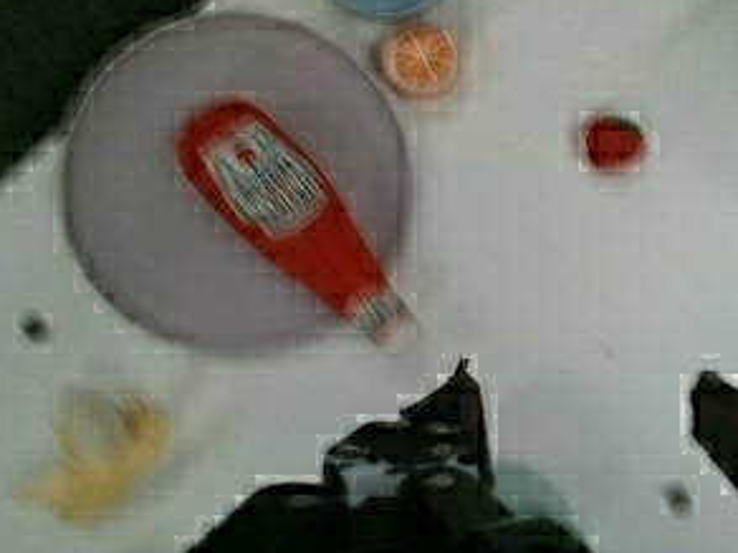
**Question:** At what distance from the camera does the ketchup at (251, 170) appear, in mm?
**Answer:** 533 mm from the camera.

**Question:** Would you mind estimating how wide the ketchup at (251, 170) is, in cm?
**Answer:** It measures about 6.8 cm.

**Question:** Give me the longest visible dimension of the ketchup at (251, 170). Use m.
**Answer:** 0.204 m end to end.

